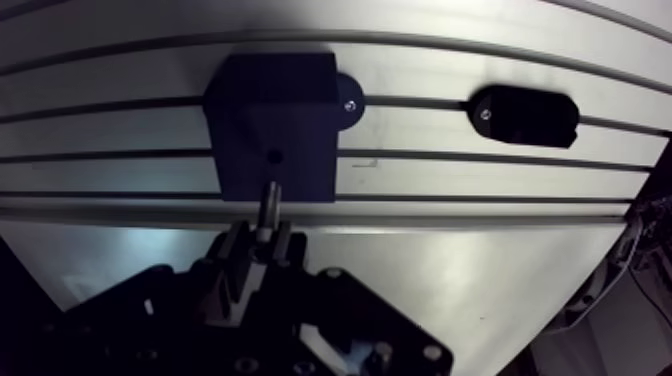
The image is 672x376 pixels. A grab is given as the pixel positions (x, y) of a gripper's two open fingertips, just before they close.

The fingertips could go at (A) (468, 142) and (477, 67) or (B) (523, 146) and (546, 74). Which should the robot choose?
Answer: B

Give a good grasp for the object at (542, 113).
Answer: [[514, 148], [550, 71]]

